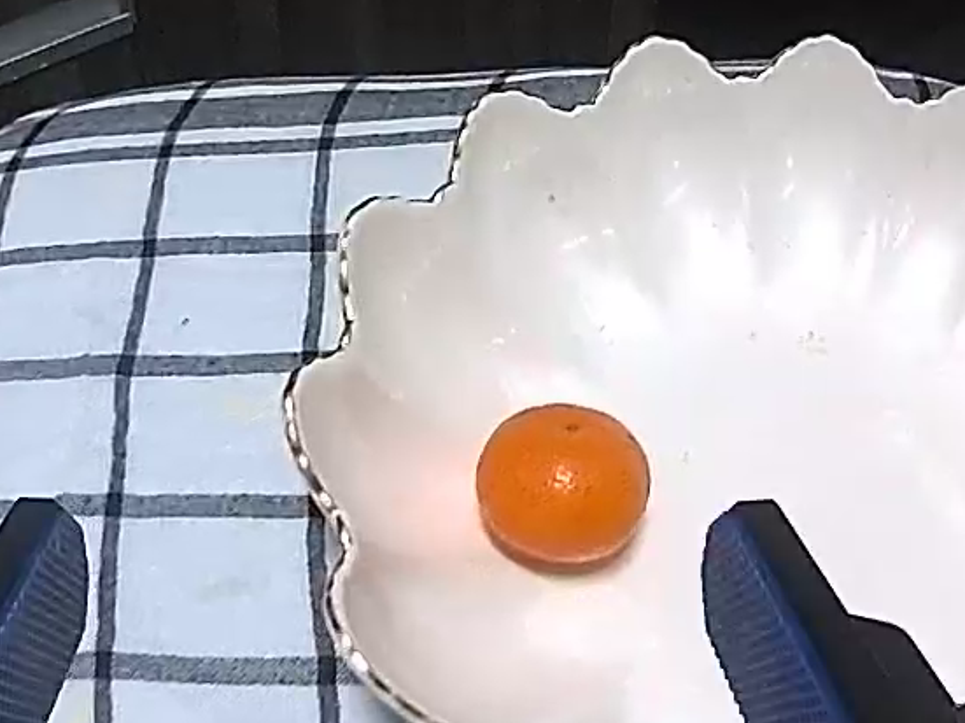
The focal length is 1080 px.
would the tangerine seen at (x=557, y=473) be more than 70mm across
Return JSON.
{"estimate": false}

What depth would a depth sensor at the camera report for the tangerine seen at (x=557, y=473), in millimeters? Return JSON.
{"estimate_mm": 269}

What's the depth to the white scalloped plate, in millimeters? Return JSON.
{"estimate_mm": 345}

